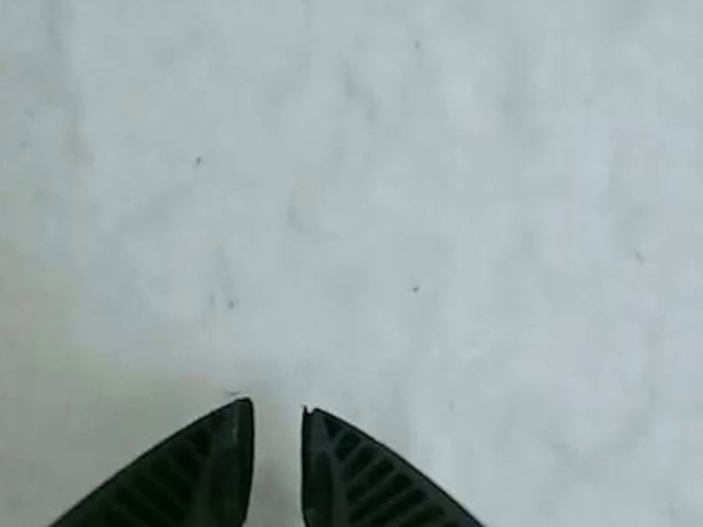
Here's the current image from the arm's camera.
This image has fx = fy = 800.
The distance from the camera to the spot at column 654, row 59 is 19.9 cm.
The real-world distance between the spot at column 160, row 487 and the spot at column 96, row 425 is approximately 6.3 cm.
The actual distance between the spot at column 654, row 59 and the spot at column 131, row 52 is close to 12.2 cm.
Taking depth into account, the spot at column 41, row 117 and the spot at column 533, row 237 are 11.5 cm apart.
